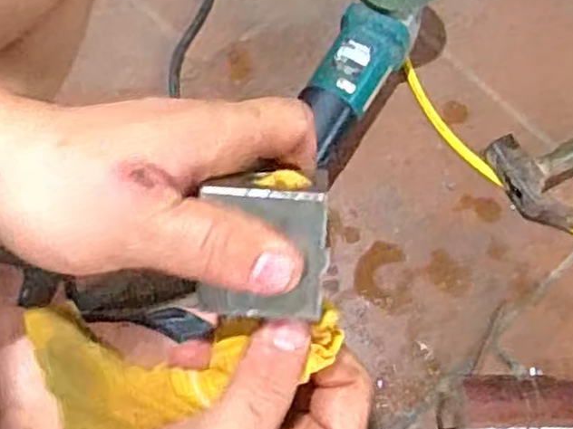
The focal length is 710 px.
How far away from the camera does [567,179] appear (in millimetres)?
711

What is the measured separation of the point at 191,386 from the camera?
29.7 centimetres

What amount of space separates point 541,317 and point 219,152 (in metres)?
0.476

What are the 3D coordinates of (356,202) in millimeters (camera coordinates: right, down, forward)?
(69, -12, 700)

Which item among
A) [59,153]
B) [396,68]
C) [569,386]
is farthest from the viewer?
[396,68]

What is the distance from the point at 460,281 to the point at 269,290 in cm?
44.3

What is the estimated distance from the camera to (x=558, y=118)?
74.0 cm

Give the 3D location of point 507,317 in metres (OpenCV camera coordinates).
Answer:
(0.205, 0.096, 0.656)

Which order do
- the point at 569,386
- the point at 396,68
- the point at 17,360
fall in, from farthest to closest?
the point at 396,68 → the point at 569,386 → the point at 17,360

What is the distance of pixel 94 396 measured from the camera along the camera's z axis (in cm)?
30.9

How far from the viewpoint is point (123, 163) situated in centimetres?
25.5

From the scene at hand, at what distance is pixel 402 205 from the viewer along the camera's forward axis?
69.9 centimetres

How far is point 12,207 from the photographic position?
252 millimetres

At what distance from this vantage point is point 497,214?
69.0cm

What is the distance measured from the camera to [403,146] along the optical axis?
2.376 feet

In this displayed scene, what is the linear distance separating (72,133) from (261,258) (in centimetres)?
8.3

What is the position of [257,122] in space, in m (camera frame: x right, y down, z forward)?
(-0.012, -0.038, 0.293)

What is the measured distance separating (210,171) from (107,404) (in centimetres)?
11.3

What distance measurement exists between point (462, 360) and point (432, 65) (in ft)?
1.040

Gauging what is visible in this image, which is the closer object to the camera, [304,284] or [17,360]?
[304,284]

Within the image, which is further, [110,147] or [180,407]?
[180,407]

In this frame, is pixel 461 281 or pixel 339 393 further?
pixel 461 281
